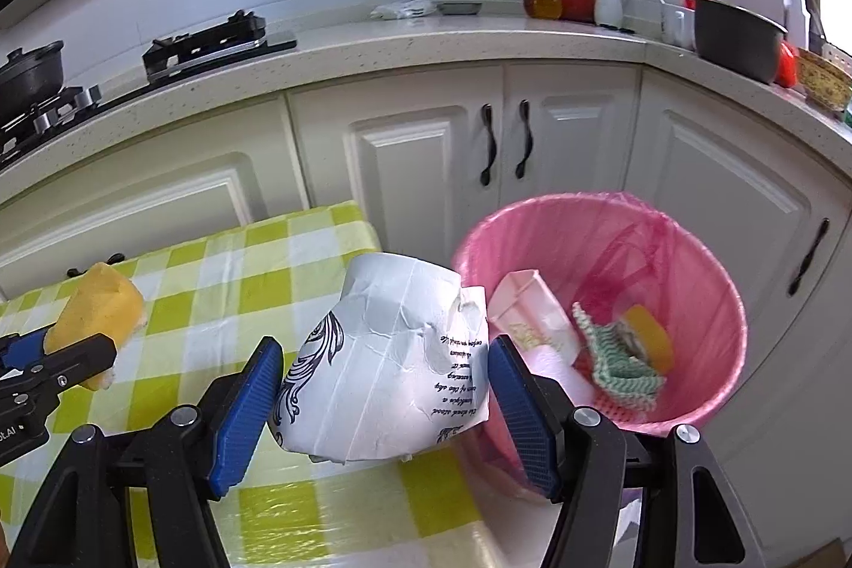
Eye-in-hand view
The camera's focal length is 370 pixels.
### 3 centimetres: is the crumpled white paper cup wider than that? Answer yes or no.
yes

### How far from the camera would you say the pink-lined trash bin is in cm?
23.1 centimetres

